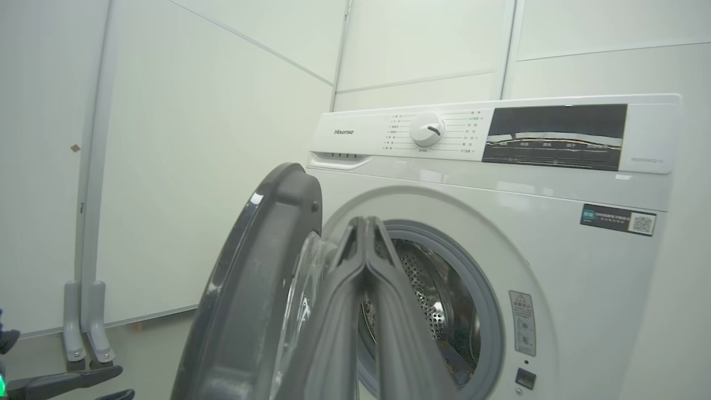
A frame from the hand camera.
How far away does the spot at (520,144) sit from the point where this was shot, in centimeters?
Around 32.9cm.
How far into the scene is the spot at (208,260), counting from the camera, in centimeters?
Around 105.7cm.
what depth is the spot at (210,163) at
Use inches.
Around 39.6in.
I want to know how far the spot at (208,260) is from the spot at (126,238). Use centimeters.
Around 27.2cm.
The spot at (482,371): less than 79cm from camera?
Yes.
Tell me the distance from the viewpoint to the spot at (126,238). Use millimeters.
Around 873mm.
